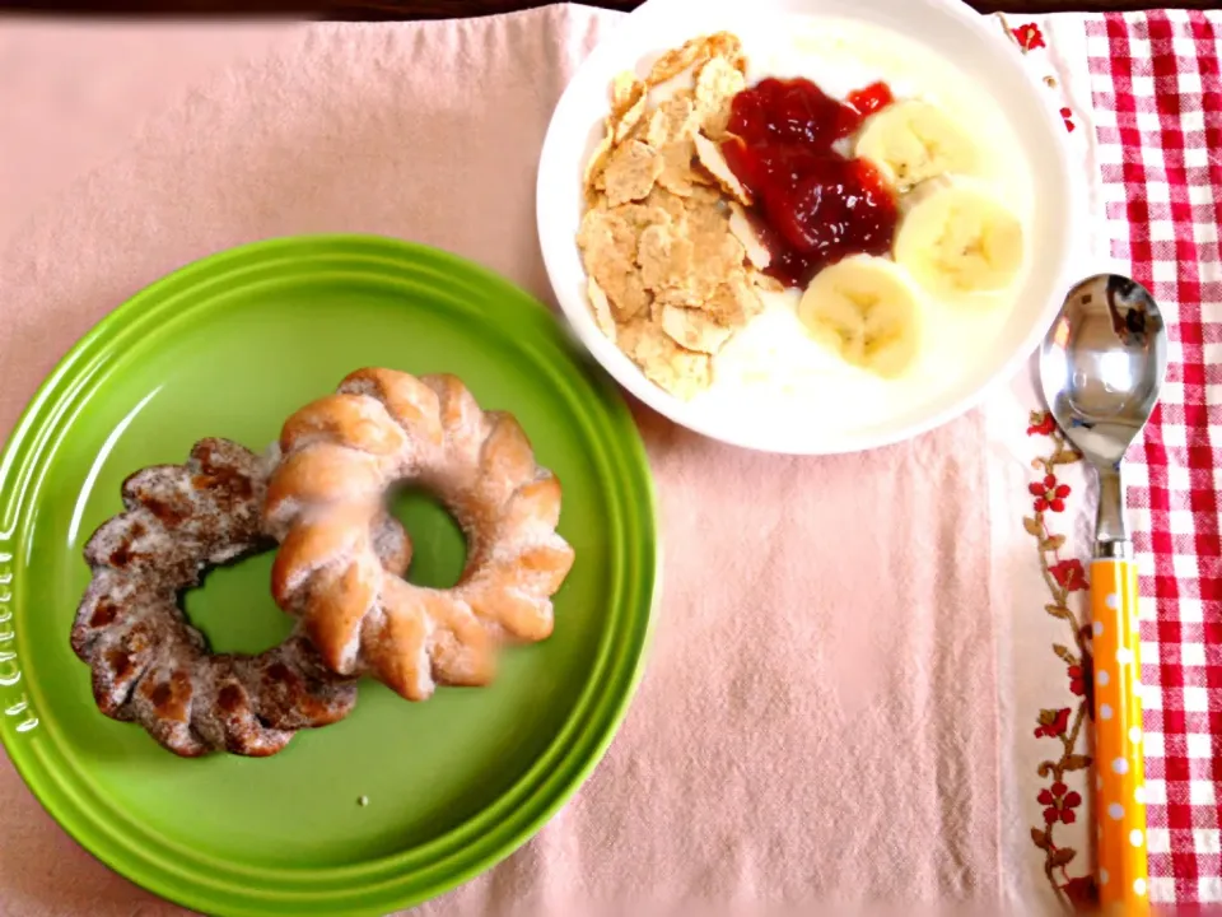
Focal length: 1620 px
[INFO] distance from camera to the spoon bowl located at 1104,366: 45 cm
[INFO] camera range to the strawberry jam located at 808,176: 45 cm
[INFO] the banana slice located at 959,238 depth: 45 cm
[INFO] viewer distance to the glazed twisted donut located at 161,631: 42 cm
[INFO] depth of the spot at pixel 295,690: 41 cm
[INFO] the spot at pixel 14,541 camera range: 43 cm
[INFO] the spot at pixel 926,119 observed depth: 45 cm
